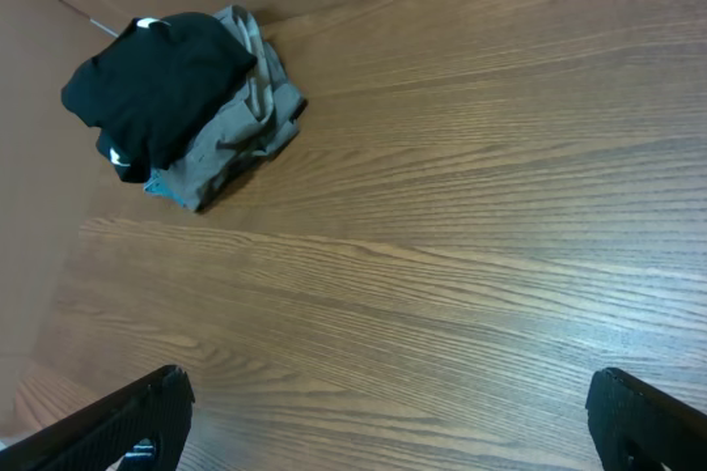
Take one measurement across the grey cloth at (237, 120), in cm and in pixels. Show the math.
Actual span ~ 26.8 cm
Opposite edges: (203, 206), (268, 44)
Span in pixels = sqrt((268 - 203)**2 + (206 - 44)**2) = 175 px
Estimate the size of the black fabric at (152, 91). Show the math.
Actual span ~ 20.6 cm
Opposite edges: (106, 132), (224, 27)
Span in pixels = sqrt((224 - 106)**2 + (132 - 27)**2) = 158 px
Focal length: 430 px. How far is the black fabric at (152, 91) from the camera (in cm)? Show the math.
Depth = focal length * actual span / span in pixels = 430 * 20.6 / 158 = 56.1 cm
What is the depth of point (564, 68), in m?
0.443
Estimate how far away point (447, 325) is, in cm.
42.2
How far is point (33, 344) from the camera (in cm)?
80.8
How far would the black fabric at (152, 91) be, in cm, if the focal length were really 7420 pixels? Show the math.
Depth = focal length * actual span / span in pixels = 7420 * 20.6 / 158 = 967.4 cm
